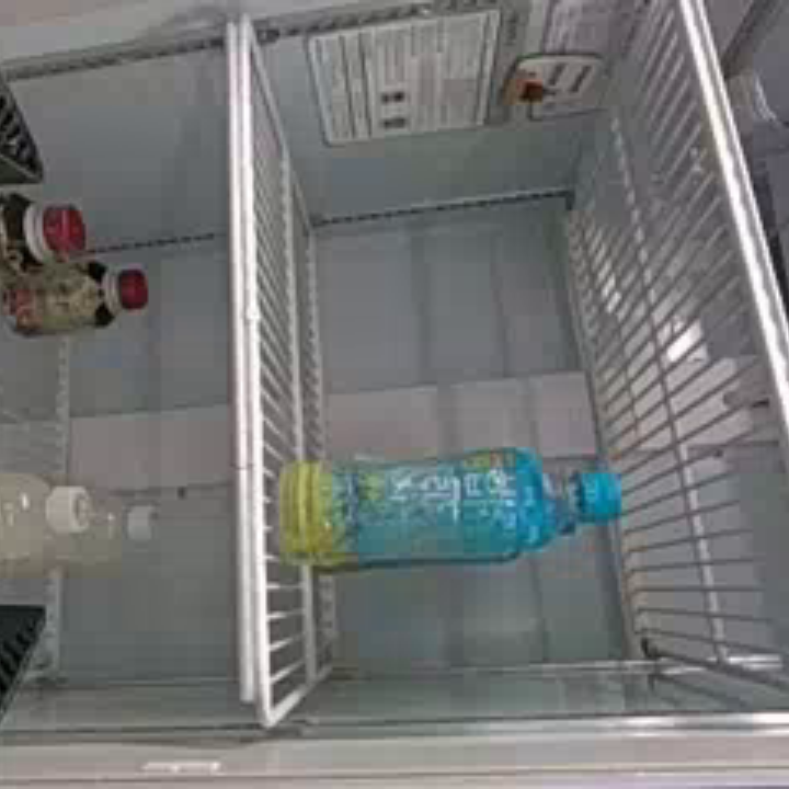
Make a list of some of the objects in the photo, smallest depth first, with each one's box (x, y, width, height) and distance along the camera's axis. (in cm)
- blue plastic bottle: [279, 447, 342, 122], 41.9 cm
- white wire divider: [227, 20, 108, 707], 45.5 cm
- brown bottle red cap: [43, 204, 46, 56], 53.3 cm
- brown bottle red cap: [118, 270, 30, 39], 66.4 cm

